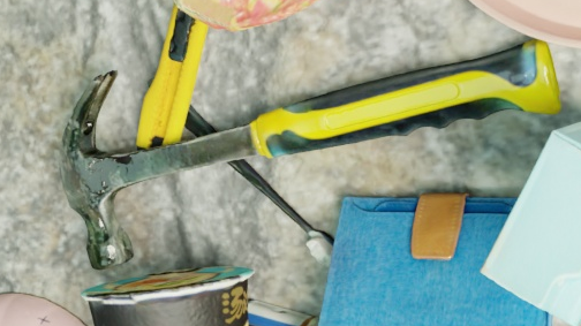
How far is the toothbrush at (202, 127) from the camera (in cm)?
70.1
